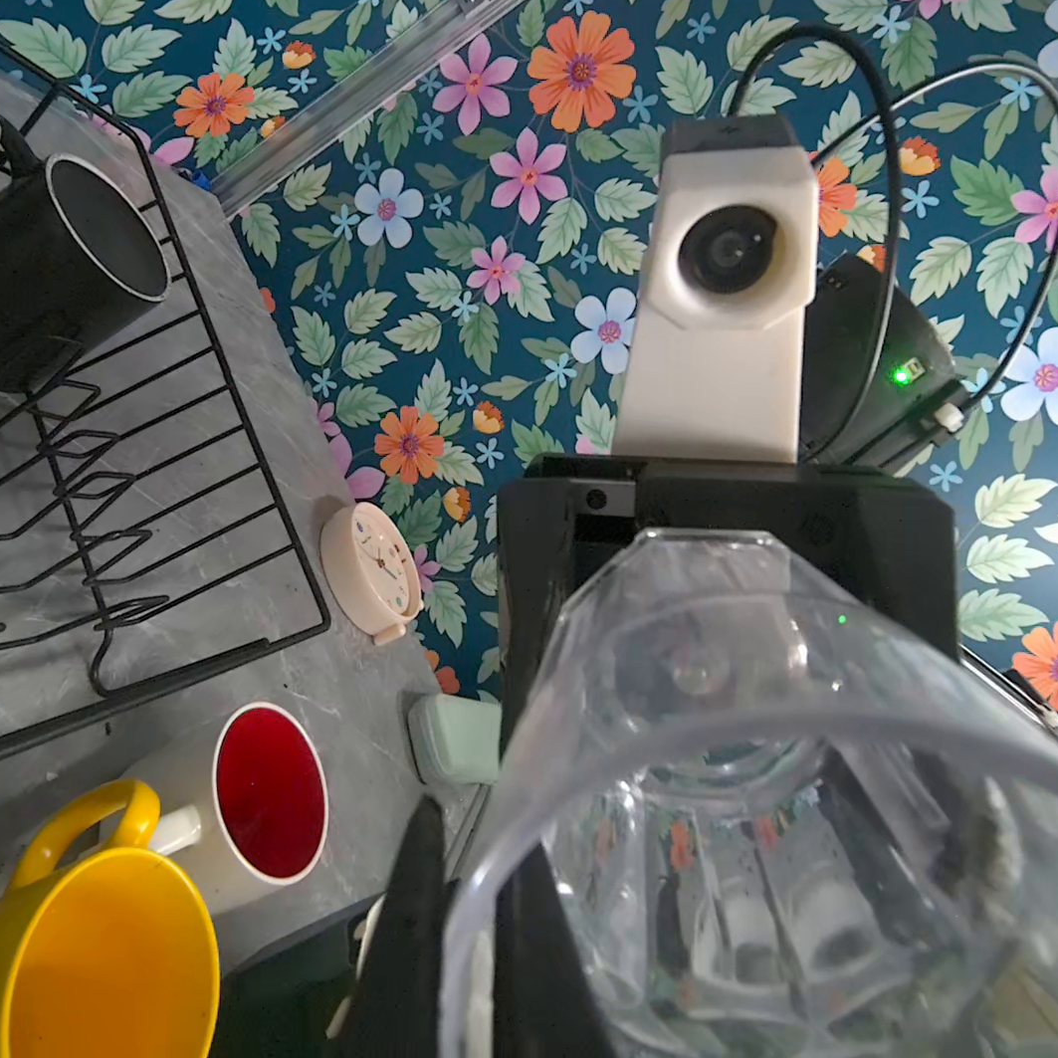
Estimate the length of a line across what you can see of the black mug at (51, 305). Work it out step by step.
Real span ≈ 12.0 cm
Opposite edges: (22, 391), (99, 170)
Span in the image = √((99 - 22)² + (391 - 170)²) = 234 px
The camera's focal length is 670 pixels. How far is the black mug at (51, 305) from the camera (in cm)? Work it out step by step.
Depth = focal length × real span / span in the image = 670 × 12.0 / 234 = 34.4 cm
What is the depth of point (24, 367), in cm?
35.7
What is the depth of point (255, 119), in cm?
77.1
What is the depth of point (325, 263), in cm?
83.7
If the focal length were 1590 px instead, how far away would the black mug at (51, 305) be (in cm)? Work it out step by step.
Depth = focal length × real span / span in the image = 1590 × 12.0 / 234 = 81.5 cm
